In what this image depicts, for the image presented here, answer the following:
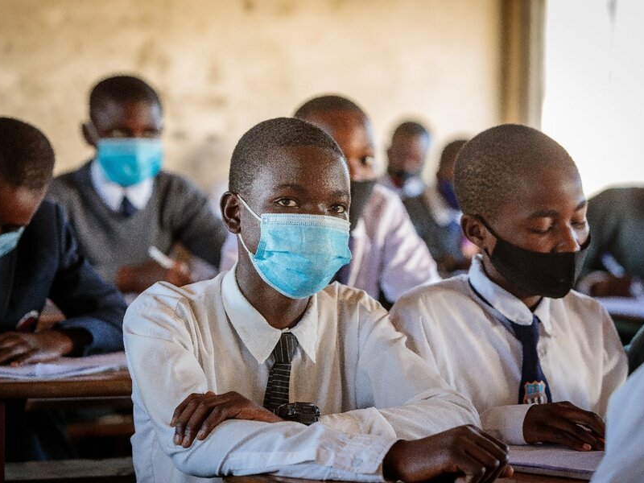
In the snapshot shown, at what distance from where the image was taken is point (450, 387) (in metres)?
1.84

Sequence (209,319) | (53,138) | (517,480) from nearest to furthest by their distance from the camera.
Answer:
(517,480) < (209,319) < (53,138)

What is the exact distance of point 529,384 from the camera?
82.8 inches

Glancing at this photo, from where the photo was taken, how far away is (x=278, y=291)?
6.38 ft

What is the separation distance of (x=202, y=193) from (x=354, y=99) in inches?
104

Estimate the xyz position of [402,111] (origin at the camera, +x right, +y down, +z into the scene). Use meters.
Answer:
(0.63, -1.03, 7.25)

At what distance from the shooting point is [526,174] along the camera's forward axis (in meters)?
2.21

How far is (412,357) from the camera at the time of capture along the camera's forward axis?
75.1 inches

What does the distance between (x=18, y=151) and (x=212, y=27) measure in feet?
12.9

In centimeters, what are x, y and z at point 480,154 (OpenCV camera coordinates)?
(40, -22, 233)

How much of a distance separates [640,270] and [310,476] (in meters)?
3.88

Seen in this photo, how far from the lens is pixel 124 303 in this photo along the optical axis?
300 centimetres

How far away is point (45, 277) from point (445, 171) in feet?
9.78

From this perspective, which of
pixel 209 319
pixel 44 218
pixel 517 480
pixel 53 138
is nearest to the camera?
pixel 517 480

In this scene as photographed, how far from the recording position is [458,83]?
297 inches

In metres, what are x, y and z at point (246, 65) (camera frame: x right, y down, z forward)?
(-0.53, -1.23, 6.41)

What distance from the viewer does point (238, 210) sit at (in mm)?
1997

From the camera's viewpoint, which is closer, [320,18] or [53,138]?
[53,138]

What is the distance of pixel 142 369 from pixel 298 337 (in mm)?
353

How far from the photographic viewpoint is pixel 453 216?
6153mm

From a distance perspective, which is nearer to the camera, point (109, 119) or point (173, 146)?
point (109, 119)

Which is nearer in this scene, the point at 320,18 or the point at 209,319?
the point at 209,319

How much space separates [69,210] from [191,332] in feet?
8.51
